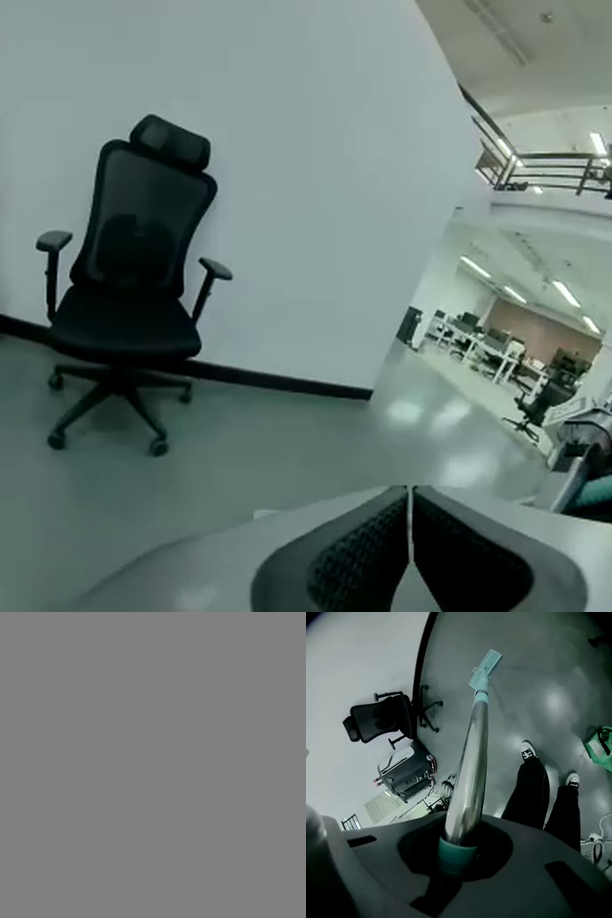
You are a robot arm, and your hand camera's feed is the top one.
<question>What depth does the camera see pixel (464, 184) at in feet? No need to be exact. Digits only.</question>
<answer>5</answer>
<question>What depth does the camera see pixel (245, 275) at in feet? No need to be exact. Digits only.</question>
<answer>5</answer>
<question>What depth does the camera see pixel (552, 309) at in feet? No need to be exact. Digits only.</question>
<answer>12</answer>
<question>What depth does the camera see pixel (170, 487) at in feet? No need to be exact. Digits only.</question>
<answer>3</answer>
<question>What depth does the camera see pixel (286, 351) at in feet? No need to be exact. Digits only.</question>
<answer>5</answer>
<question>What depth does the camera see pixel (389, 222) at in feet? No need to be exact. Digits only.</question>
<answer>5</answer>
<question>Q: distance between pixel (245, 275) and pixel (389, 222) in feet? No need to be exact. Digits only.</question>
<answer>3</answer>
